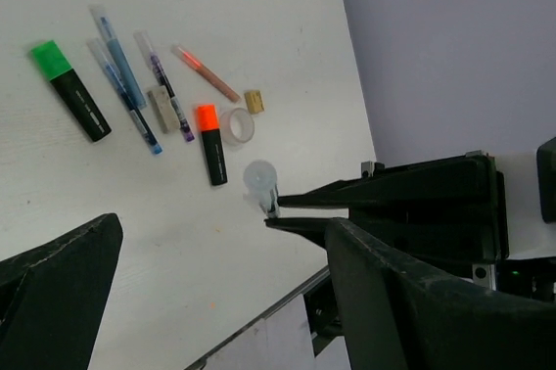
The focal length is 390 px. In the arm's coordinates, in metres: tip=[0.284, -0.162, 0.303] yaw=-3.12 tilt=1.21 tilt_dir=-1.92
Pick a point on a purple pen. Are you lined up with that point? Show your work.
Purple pen: at (161, 70)
Where the gripper would land if lowered straight down: (19, 236)
Offset right in the image ≈ 0.133 m
Offset up in the image ≈ 0.200 m
Image right, in the arm's axes = (cos(yaw), sin(yaw)) = (cos(-3.12), sin(-3.12)) = (-1.000, -0.022)
Image up, in the arm's axes = (-sin(yaw), cos(yaw)) = (0.022, -1.000)
Move = offset right * image right + offset up * image up = 0.133 * (-1.000, -0.022) + 0.200 * (0.022, -1.000) = (-0.129, -0.203) m
New position = tip + move = (0.284, -0.162) + (-0.129, -0.203) = (0.155, -0.365) m
Length of the move = sqrt((-0.129)^2 + (-0.203)^2) = 0.241 m
Lined up (within 0.02 m)? 0.241 >= 0.02, so no
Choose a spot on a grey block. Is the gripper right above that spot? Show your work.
Grey block: at (162, 112)
Where the gripper would land if lowered straight down: (19, 236)
Offset right in the image ≈ 0.137 m
Offset up in the image ≈ 0.149 m
Image right, in the arm's axes = (cos(yaw), sin(yaw)) = (cos(-3.12), sin(-3.12)) = (-1.000, -0.022)
Image up, in the arm's axes = (-sin(yaw), cos(yaw)) = (0.022, -1.000)
Move = offset right * image right + offset up * image up = 0.137 * (-1.000, -0.022) + 0.149 * (0.022, -1.000) = (-0.134, -0.152) m
New position = tip + move = (0.284, -0.162) + (-0.134, -0.152) = (0.150, -0.314) m
Length of the move = sqrt((-0.134)^2 + (-0.152)^2) = 0.203 m
Lined up (within 0.02 m)? 0.203 >= 0.02, so no
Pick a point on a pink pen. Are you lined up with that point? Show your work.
Pink pen: at (206, 74)
Where the gripper would land if lowered straight down: (19, 236)
Offset right in the image ≈ 0.201 m
Offset up in the image ≈ 0.216 m
Image right, in the arm's axes = (cos(yaw), sin(yaw)) = (cos(-3.12), sin(-3.12)) = (-1.000, -0.022)
Image up, in the arm's axes = (-sin(yaw), cos(yaw)) = (0.022, -1.000)
Move = offset right * image right + offset up * image up = 0.201 * (-1.000, -0.022) + 0.216 * (0.022, -1.000) = (-0.196, -0.220) m
New position = tip + move = (0.284, -0.162) + (-0.196, -0.220) = (0.088, -0.382) m
Length of the move = sqrt((-0.196)^2 + (-0.220)^2) = 0.295 m
Lined up (within 0.02 m)? 0.295 >= 0.02, so no
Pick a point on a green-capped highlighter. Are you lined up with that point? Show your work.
Green-capped highlighter: at (71, 89)
Where the gripper would land if lowered straight down: (19, 236)
Offset right in the image ≈ 0.029 m
Offset up in the image ≈ 0.144 m
Image right, in the arm's axes = (cos(yaw), sin(yaw)) = (cos(-3.12), sin(-3.12)) = (-1.000, -0.022)
Image up, in the arm's axes = (-sin(yaw), cos(yaw)) = (0.022, -1.000)
Move = offset right * image right + offset up * image up = 0.029 * (-1.000, -0.022) + 0.144 * (0.022, -1.000) = (-0.026, -0.145) m
New position = tip + move = (0.284, -0.162) + (-0.026, -0.145) = (0.258, -0.307) m
Length of the move = sqrt((-0.026)^2 + (-0.145)^2) = 0.147 m
Lined up (within 0.02 m)? 0.147 >= 0.02, so no
